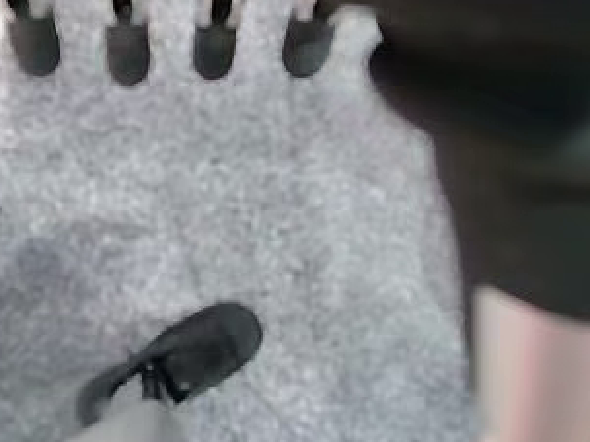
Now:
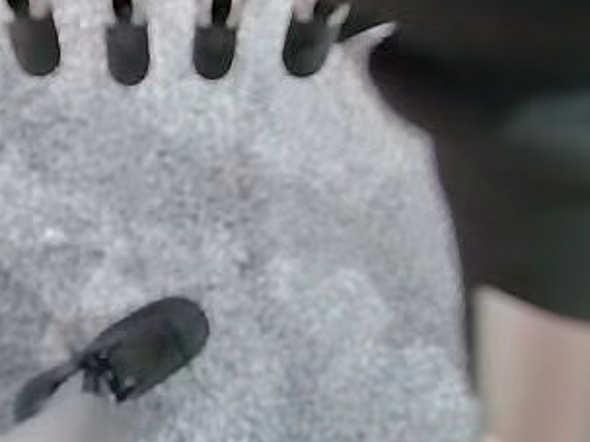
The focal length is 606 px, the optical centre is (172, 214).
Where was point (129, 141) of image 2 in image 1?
[183, 148]
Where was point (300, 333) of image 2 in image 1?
[354, 341]
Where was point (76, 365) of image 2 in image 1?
[134, 367]
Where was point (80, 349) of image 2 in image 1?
[137, 352]
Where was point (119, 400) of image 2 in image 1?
[177, 403]
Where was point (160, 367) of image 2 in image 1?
[215, 371]
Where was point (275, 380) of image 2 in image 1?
[328, 387]
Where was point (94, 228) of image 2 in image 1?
[149, 235]
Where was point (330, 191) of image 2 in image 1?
[387, 199]
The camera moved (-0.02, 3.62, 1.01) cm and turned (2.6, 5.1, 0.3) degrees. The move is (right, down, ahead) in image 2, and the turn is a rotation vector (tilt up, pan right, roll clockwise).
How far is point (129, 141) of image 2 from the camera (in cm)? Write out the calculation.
In image 1: (183, 148)
Lens distortion: small
Corrected for the turn = (183, 148) rotated by (-2.6, -5.1, -0.3) degrees = (129, 176)
Shift in y = 176 - 141 = 35 px
Pixels from centre = 176 - 214 = -38 px
Depth = (focal length × move down - pixels from centre × move ahead) / shift = (606 × 3.62 - (-38) × 1.01) / 35 = (2193.72 - (-38.38)) / 35 = 2232.1 / 35 = 63.8 cm
